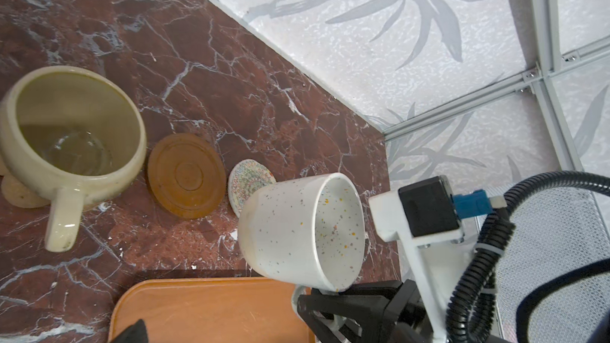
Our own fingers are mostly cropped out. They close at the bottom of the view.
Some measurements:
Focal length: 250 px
From the fingertips, the distance to the round wooden coaster seen at (185, 166) comes to 11.1 inches.
The Euclidean distance from the gripper fingertips to the cream-yellow mug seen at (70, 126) is 10.8 inches.
